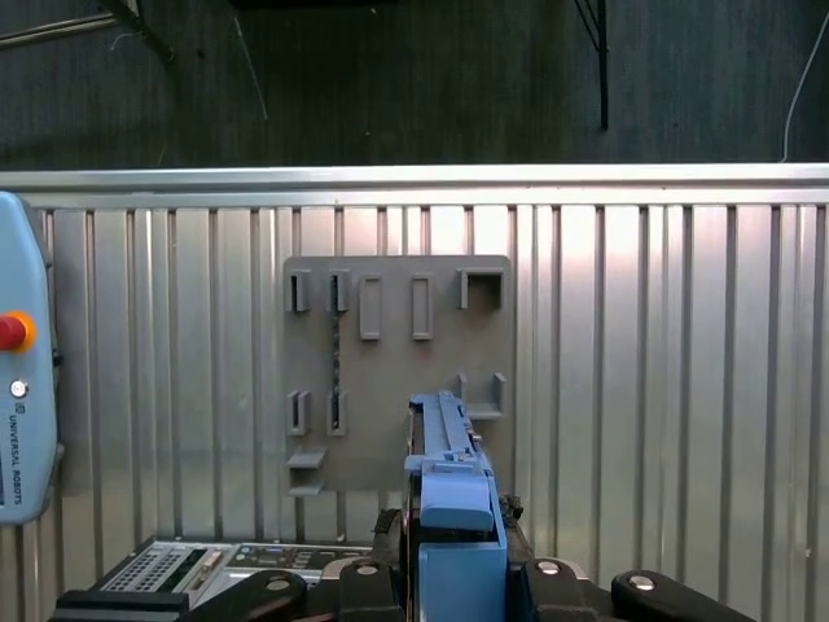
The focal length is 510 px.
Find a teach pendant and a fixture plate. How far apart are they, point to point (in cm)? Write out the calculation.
Teach pendant: pixel (18, 377), depth: about 44.2 cm
Fixture plate: pixel (389, 362), depth: about 46.4 cm
Gap across the image: about 32.3 cm
Depth gap = 46.4 - 44.2 = 2.2 cm
Straight-line distance = sqrt(gap across the image^2 + depth gap^2) = sqrt(32.3^2 + 2.2^2) = 32.4 cm
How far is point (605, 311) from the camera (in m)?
0.465
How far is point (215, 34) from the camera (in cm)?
128.9
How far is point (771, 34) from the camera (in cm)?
123.8
